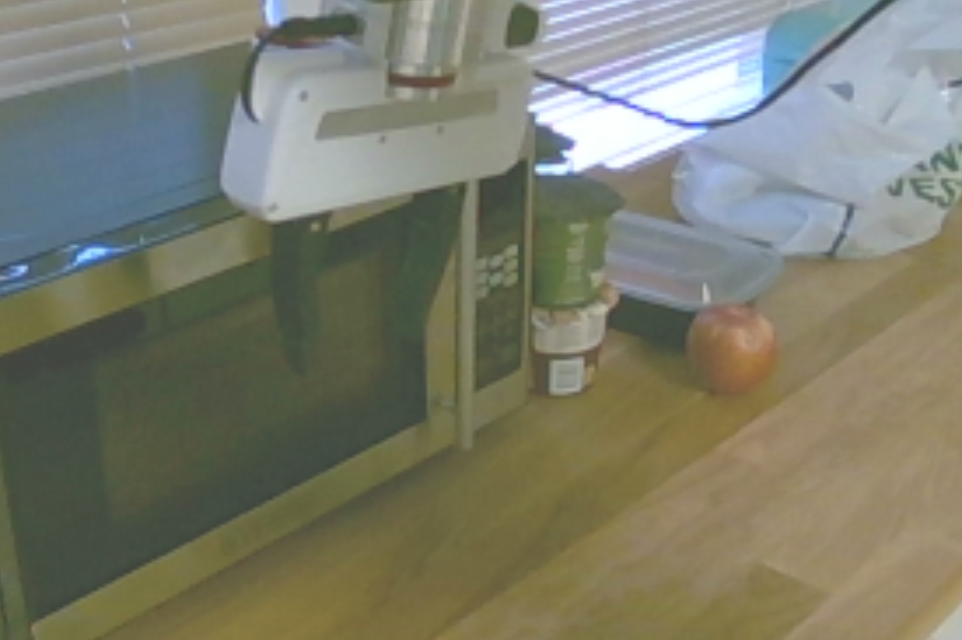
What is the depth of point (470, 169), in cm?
77.9
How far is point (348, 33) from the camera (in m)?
0.69
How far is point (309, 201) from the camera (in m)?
0.69
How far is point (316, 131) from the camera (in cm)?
68.0
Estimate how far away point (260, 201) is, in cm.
67.1
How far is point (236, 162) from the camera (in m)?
0.68
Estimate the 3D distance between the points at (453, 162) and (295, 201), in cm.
11.6
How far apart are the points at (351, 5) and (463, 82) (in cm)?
8.8
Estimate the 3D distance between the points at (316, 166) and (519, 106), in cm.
15.2
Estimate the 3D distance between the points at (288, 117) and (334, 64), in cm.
3.6
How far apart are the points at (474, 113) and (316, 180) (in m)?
0.12
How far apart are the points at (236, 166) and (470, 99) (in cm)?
15.0
